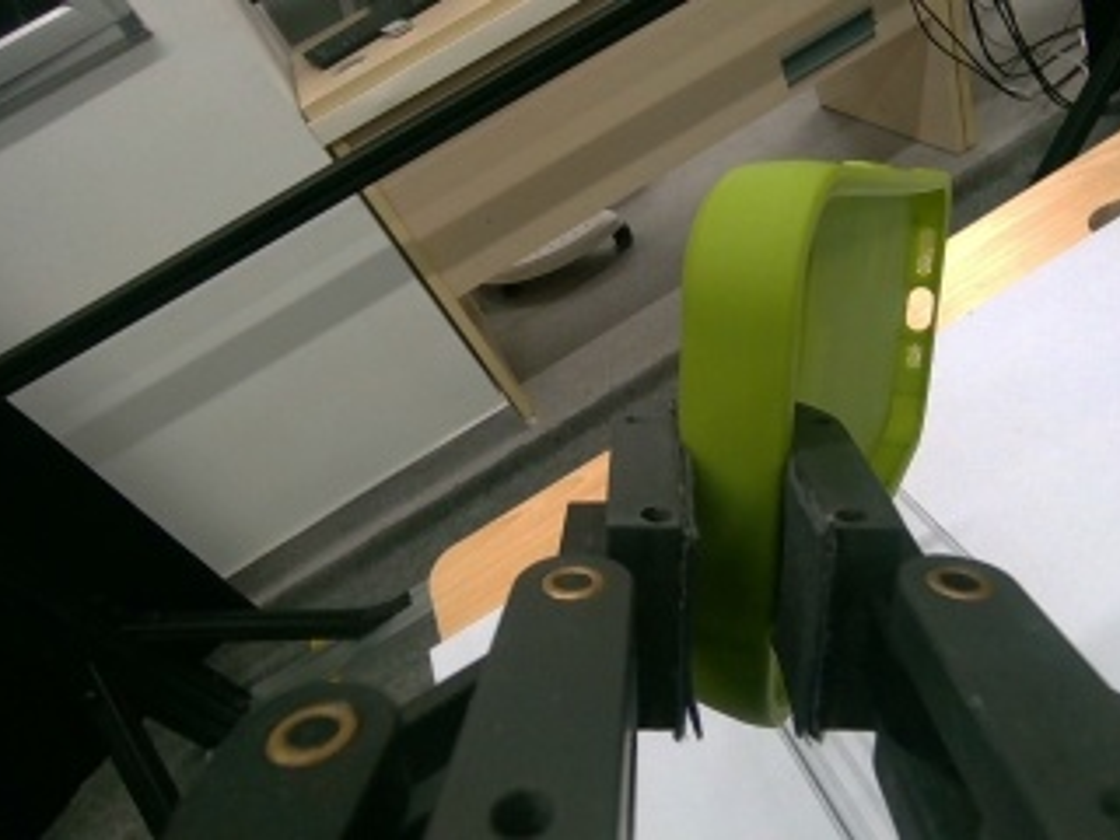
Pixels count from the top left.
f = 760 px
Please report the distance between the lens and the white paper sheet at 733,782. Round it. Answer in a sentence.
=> I'd estimate 34 centimetres.
